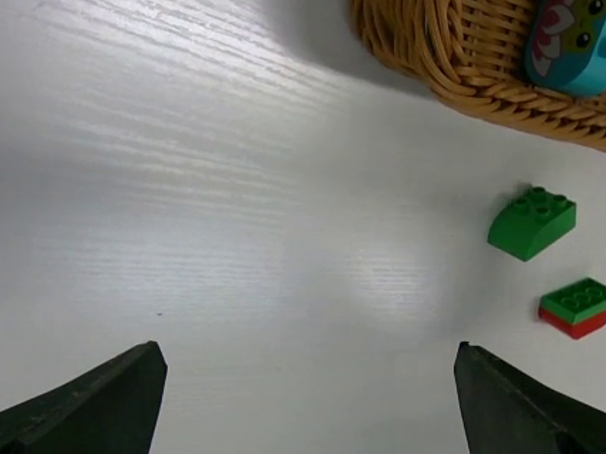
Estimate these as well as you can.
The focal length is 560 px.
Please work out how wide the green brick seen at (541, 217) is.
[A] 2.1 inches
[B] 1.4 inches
B
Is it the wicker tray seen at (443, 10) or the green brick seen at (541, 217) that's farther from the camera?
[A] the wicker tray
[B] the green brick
B
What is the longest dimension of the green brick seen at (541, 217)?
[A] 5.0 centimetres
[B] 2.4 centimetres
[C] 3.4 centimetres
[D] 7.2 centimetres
A
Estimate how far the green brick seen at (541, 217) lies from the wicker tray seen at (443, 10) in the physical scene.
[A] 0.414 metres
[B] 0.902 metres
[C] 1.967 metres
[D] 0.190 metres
D
